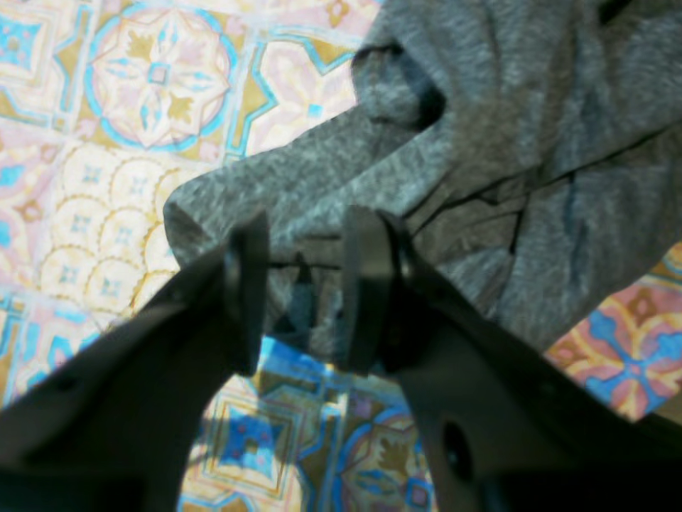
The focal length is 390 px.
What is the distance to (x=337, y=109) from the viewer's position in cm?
20.5

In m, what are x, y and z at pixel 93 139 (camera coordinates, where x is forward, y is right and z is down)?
(0.205, -0.137, -0.064)

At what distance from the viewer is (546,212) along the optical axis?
18.6cm

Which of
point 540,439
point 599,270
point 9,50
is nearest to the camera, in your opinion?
point 540,439

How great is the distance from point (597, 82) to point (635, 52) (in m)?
0.026

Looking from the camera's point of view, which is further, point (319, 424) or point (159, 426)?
point (319, 424)

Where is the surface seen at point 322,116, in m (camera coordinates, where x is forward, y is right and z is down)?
(0.205, -0.010, -0.073)

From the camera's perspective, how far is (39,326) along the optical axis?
0.654ft

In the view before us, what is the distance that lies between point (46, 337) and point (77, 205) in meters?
0.074

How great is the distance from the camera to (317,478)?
0.197 meters

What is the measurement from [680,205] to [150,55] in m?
0.269

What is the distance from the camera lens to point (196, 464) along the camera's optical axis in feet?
0.648

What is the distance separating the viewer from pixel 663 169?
17.2cm

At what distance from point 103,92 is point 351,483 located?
0.248 meters

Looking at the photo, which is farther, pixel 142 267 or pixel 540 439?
pixel 142 267

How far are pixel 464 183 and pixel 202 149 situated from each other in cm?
13.4

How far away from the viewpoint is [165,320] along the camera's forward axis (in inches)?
2.85

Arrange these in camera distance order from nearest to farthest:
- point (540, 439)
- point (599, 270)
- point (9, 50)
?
point (540, 439) < point (599, 270) < point (9, 50)

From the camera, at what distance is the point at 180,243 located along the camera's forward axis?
0.190 meters

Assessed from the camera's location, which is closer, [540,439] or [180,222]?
[540,439]

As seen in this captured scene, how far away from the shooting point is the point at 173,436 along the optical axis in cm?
7.4

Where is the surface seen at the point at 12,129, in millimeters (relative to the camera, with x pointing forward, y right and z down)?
(207, -186, -71)

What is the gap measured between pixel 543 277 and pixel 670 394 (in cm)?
9.7
